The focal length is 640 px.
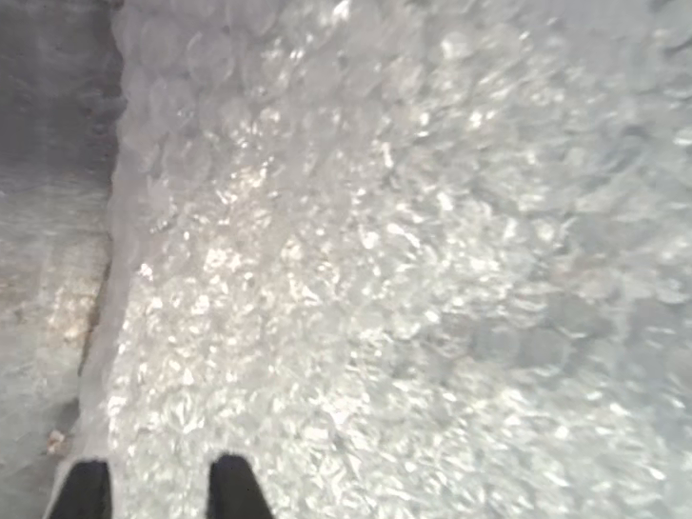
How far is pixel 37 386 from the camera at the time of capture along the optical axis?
142 millimetres

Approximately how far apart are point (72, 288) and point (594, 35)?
11.9 cm

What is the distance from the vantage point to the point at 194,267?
0.14 metres

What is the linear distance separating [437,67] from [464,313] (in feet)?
0.19

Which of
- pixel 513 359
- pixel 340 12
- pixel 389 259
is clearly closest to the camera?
pixel 340 12

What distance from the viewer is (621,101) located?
0.15m

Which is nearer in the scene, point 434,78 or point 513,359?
point 434,78

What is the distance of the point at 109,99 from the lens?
0.12m

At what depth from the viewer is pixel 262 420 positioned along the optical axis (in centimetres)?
16.2

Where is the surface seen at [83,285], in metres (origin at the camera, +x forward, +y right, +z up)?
(0.136, -0.057, -0.007)

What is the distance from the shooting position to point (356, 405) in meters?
0.17

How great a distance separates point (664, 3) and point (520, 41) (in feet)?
0.10

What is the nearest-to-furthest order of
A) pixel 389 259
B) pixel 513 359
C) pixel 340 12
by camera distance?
pixel 340 12 < pixel 389 259 < pixel 513 359

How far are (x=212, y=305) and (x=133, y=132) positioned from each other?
4.1cm

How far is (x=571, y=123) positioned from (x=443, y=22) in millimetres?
37

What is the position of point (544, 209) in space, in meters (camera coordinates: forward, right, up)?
(0.160, 0.040, 0.011)

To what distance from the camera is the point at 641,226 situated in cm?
17.2

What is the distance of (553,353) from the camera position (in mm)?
180

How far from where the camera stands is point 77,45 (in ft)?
0.38

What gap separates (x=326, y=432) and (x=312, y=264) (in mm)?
43

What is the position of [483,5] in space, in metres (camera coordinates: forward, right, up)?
(0.132, 0.025, 0.046)

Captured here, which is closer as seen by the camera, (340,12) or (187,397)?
(340,12)
